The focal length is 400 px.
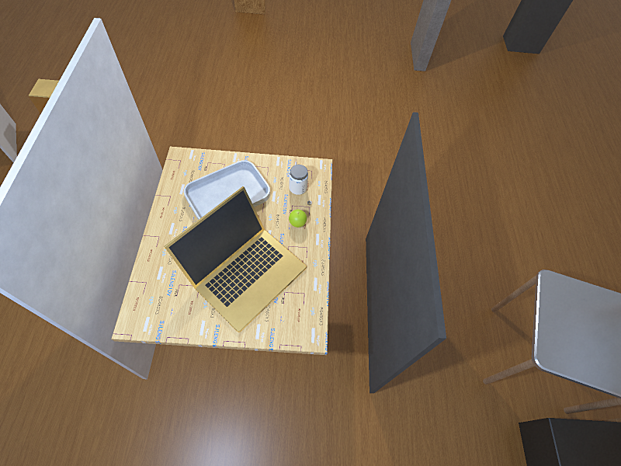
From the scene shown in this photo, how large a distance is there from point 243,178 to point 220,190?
0.107 meters

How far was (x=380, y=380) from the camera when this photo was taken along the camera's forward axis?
162.6cm

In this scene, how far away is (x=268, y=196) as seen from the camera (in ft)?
5.015

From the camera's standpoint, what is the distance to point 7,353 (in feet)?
5.969

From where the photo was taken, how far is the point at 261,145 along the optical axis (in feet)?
8.358

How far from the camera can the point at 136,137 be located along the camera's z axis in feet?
4.898

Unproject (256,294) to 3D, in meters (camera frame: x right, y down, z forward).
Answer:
(-0.181, 0.207, 1.327)

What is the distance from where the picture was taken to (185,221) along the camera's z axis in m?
1.466

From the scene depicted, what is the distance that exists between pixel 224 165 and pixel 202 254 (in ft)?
1.524

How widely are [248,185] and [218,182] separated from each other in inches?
4.73

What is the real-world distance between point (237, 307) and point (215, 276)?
0.141m

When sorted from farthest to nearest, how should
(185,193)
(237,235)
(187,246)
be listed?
1. (185,193)
2. (237,235)
3. (187,246)

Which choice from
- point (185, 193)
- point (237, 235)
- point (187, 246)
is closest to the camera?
point (187, 246)

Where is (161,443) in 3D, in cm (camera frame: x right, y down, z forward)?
(-63.4, 89.5, 167.7)

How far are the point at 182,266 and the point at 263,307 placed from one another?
293 mm

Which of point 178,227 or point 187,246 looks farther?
point 178,227

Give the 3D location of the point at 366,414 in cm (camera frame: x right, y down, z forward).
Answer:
(25.4, 81.9, 178.5)

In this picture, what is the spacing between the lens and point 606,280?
2206 mm

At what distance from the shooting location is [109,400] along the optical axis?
5.736 ft

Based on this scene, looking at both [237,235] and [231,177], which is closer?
[237,235]

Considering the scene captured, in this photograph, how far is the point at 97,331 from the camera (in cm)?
130.5

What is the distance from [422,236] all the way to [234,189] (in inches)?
29.40

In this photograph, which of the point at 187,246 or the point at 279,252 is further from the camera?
the point at 279,252
